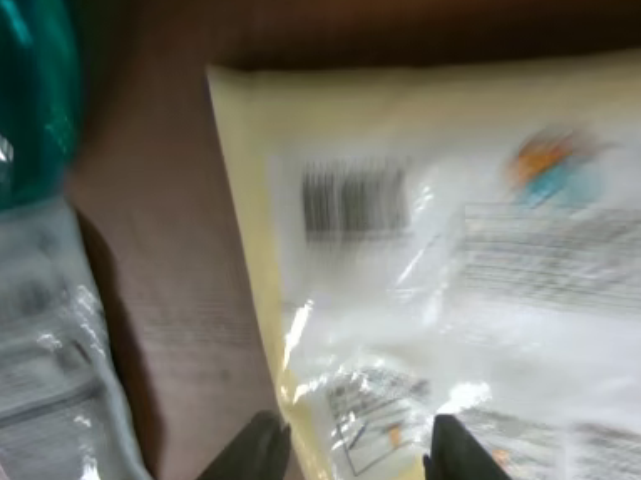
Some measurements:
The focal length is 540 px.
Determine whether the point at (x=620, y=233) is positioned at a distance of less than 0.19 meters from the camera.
yep
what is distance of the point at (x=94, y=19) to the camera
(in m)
0.160 meters
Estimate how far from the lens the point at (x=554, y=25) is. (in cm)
12.1 centimeters
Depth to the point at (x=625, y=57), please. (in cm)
11.9 centimeters
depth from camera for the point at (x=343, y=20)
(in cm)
13.7 centimeters
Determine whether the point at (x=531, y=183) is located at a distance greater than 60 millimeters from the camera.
yep
